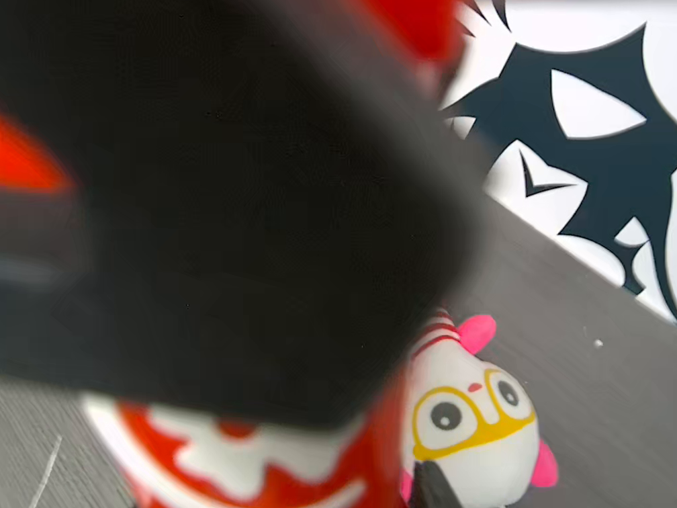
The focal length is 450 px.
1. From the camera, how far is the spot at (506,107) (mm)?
609 mm
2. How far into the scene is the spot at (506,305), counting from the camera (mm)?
541 mm
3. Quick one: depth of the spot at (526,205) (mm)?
652 mm
